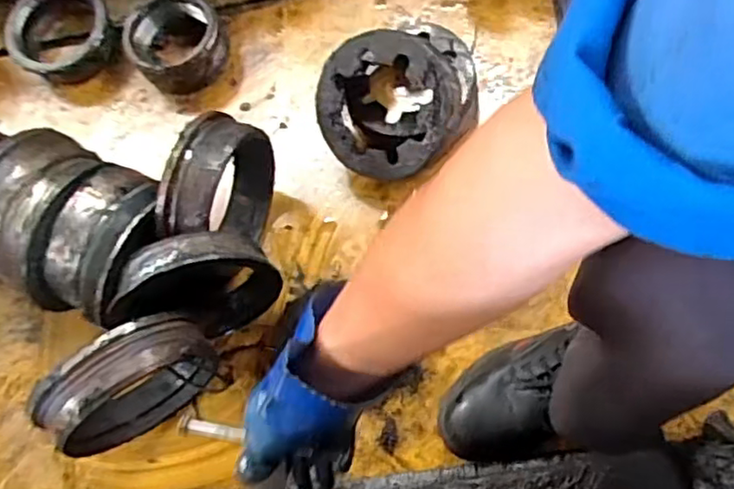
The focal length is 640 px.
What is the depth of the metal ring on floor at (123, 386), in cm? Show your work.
Opposite edges: (52, 439), (202, 333)
Actual size ≈ 19.8 cm
Size in pixels = √((202 − 52)² + (439 − 333)²) = 184 px
Distance = focal length × actual size ÷ size in pixels = 640 × 19.8 ÷ 184 = 68.9 cm
